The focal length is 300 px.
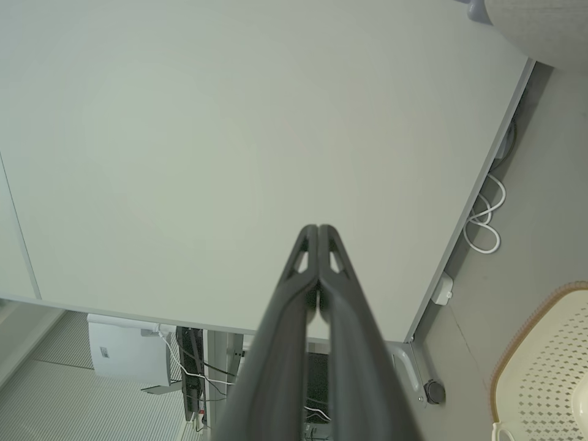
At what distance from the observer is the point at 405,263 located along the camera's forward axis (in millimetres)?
849

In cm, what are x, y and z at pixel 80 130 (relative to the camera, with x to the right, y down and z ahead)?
(-48.9, -20.6, 71.5)

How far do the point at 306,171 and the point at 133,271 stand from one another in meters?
0.590

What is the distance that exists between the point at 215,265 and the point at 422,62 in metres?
0.733

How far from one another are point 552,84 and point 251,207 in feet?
2.498

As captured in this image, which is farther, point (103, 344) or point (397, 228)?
point (103, 344)

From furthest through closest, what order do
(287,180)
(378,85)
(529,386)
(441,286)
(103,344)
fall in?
(103,344)
(441,286)
(287,180)
(378,85)
(529,386)

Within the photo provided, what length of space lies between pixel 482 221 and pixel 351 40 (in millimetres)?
585

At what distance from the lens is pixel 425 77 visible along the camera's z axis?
61.5 cm

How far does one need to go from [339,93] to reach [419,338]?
0.895 meters

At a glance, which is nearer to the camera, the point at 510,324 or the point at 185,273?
the point at 510,324

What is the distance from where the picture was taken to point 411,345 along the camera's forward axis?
1100 mm

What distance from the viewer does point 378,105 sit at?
2.124 feet

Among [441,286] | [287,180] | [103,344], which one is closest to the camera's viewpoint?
[287,180]

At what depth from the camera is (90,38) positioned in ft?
2.028

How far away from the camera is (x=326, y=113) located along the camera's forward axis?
66.4 cm

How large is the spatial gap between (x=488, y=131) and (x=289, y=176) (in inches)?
19.02

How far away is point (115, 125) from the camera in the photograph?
0.704 m

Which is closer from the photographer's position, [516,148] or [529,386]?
[529,386]

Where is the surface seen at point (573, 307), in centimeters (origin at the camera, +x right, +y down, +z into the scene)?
(38.7, 12.2, 37.3)

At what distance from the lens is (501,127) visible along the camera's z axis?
651mm

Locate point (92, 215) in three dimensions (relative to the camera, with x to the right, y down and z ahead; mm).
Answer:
(-530, -14, 826)

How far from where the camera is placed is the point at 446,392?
845mm
